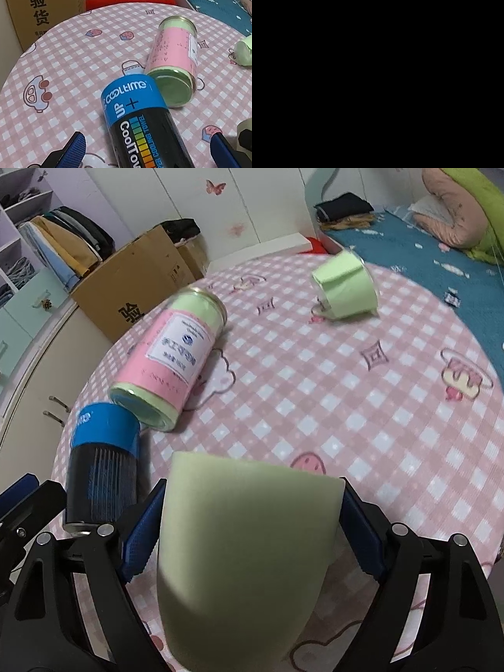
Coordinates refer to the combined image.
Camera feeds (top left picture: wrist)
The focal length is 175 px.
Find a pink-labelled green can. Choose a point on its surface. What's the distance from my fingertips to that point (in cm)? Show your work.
Where the fingertips would meet: pixel (146, 132), depth ≈ 13.1 cm
Pink-labelled green can: pixel (175, 64), depth ≈ 19.4 cm
Forward = object depth - fingertip depth = 19.4 - 13.1 = 6.3 cm
Right of the fingertips ≈ 3.2 cm
Down from the fingertips ≈ -6.0 cm
Total distance = sqrt(forward^2 + right^2 + down^2) = sqrt(6.3^2 + 3.2^2 + (-6.0)^2) = 9.3 cm
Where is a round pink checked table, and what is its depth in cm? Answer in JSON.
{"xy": [67, 61], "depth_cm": 27.2}
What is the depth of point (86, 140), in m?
0.193
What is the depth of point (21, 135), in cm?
18.0
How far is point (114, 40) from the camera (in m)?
0.318
